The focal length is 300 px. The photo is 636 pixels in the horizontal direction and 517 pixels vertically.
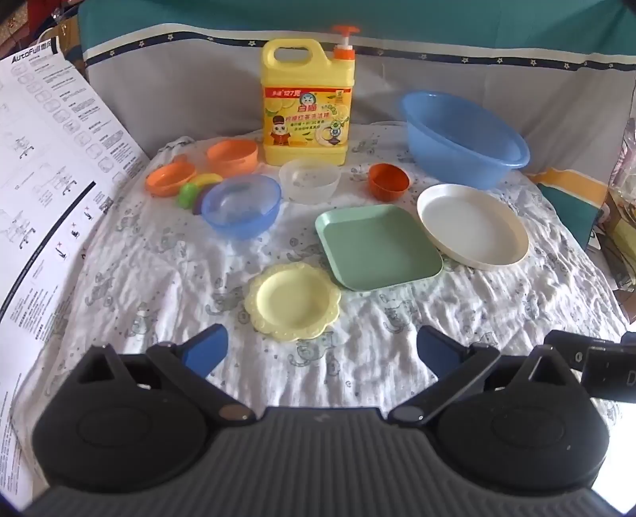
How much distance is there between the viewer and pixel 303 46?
0.38 m

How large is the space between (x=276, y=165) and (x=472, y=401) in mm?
500

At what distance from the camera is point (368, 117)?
0.58m

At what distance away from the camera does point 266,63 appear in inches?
15.02

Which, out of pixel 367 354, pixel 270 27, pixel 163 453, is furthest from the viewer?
pixel 270 27

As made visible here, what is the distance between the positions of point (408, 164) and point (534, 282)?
31.4 centimetres

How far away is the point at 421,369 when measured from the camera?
25.7 centimetres

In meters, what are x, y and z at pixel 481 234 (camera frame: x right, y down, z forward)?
(0.243, -0.031, 0.401)

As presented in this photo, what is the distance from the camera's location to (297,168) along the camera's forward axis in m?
0.45

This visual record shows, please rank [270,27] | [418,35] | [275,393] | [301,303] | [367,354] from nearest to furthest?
[275,393] < [367,354] < [301,303] < [418,35] < [270,27]

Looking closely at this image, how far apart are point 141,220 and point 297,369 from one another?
335 mm

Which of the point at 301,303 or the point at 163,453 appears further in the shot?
the point at 301,303

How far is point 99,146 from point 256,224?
1.505 feet

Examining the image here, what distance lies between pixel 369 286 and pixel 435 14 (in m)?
0.53

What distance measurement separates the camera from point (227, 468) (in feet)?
0.14

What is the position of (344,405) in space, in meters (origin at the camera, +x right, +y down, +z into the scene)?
(0.020, 0.130, 0.232)

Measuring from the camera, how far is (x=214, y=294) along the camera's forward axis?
0.31 metres

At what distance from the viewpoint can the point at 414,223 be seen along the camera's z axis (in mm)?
393

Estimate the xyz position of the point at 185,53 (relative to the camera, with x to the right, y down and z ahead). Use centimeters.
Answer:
(-28.7, -42.6, 46.8)

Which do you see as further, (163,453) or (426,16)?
(426,16)

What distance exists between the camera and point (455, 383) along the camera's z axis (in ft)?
0.23

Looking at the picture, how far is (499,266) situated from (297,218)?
0.923 feet
